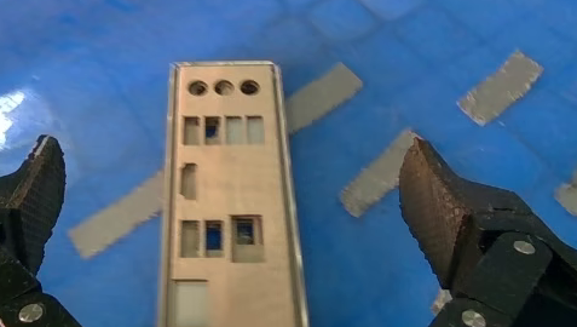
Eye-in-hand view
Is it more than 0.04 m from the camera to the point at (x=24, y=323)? yes
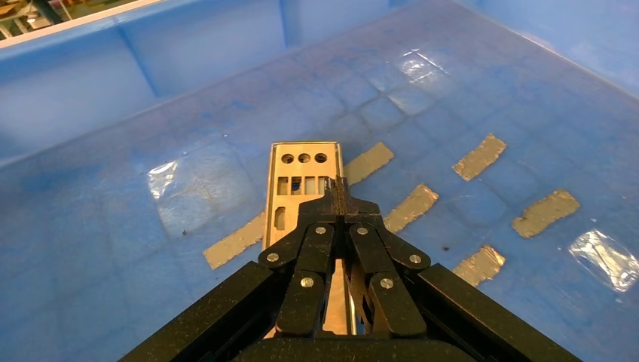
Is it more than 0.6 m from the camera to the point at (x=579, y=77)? no
